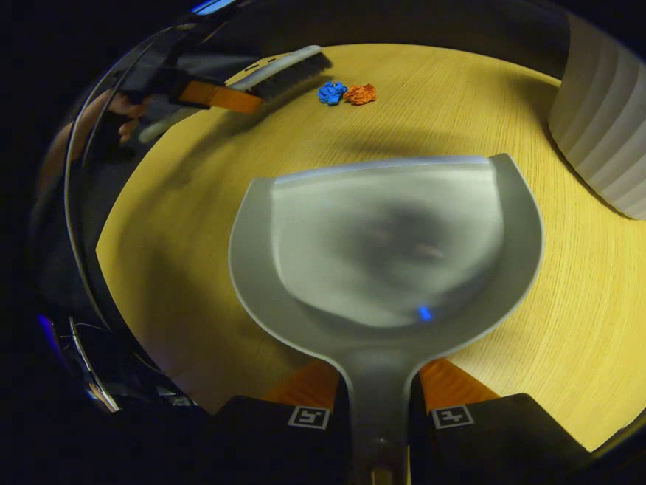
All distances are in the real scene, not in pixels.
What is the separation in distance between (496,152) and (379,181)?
11.1 centimetres

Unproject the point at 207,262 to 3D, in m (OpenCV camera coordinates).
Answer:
(-0.116, 0.021, 0.215)

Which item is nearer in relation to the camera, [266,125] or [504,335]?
[504,335]

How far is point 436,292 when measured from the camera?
13.5 centimetres

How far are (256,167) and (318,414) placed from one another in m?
0.241

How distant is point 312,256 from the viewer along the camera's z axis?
175 millimetres

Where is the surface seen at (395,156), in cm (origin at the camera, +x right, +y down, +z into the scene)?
(5.7, -8.2, 17.9)

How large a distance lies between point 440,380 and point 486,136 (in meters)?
0.221

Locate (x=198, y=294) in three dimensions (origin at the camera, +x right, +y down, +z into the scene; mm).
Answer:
(-128, 56, 208)

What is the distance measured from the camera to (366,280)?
0.156 m

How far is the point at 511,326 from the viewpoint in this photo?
0.106 metres

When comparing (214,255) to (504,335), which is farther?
(214,255)

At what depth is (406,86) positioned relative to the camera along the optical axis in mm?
209

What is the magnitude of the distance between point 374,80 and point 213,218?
26.6cm

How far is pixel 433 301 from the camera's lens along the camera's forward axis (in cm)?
13.4

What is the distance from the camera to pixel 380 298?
148mm

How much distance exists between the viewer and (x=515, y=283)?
9.2cm

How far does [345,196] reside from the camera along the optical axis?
7.00 inches

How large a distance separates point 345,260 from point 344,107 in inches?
7.60

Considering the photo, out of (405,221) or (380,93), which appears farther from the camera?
(380,93)

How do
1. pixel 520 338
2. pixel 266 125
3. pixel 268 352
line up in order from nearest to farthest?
pixel 520 338 → pixel 268 352 → pixel 266 125

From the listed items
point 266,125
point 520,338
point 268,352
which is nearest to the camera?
point 520,338

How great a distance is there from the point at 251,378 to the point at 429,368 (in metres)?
0.145
